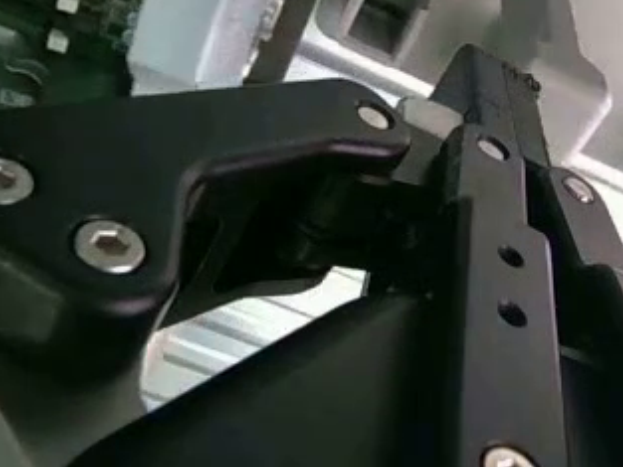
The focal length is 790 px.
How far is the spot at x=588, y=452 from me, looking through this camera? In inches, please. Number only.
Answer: 3.2
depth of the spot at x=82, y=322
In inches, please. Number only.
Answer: 2.8
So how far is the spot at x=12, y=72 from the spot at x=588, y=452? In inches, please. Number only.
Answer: 12.8
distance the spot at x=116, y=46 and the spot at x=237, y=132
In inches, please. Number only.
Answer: 11.2
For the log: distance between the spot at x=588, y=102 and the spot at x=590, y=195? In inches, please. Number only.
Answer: 3.4
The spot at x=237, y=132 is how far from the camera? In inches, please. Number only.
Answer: 3.9
